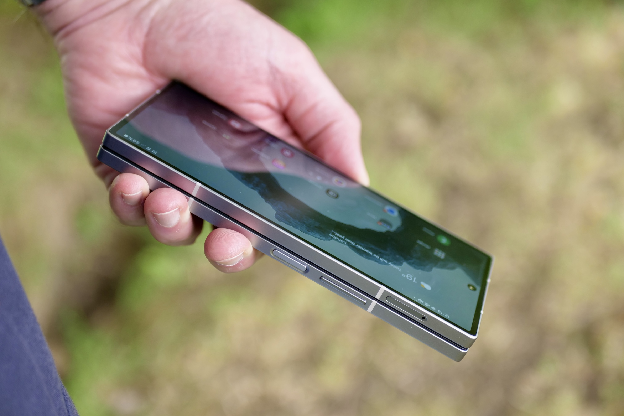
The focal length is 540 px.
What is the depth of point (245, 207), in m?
0.17
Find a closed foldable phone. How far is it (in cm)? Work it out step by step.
Position in the image: (306, 216)
Edge pixels: (125, 117), (481, 313)
Size in pixels = √((481 − 125)² + (313 − 117)²) = 406 px
Actual size ≈ 13.5 cm
Distance from the camera = focal length × actual size ÷ size in pixels = 540 × 13.5 ÷ 406 = 18.0 cm
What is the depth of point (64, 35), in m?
0.23
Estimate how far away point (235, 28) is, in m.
0.23
